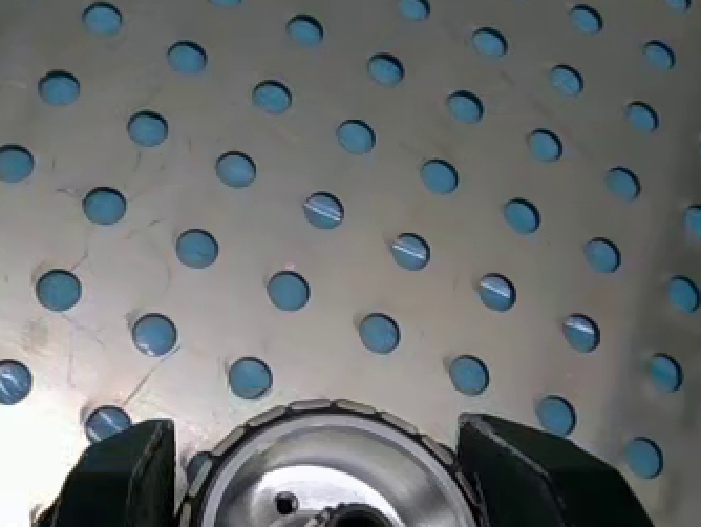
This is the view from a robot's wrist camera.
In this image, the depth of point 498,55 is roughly 17.2 centimetres.
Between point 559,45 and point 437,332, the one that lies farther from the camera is point 559,45.
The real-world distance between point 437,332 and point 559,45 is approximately 7.0 centimetres.
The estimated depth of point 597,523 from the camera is 7.4 centimetres.
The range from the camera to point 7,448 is 11.3 centimetres.
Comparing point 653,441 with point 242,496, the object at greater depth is point 653,441.
